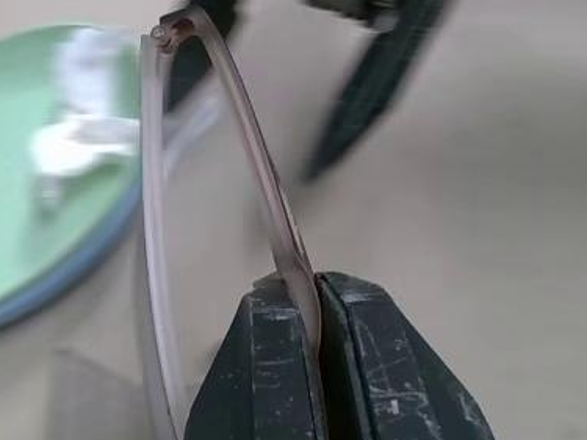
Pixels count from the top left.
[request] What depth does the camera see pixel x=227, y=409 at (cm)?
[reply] 6.7
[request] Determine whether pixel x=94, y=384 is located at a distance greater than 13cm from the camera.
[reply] yes
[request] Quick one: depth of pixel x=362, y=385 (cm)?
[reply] 7.0
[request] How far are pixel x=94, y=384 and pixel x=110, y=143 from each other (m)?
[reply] 0.104
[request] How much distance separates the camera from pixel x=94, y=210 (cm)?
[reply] 26.3
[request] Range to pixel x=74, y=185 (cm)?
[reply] 27.3
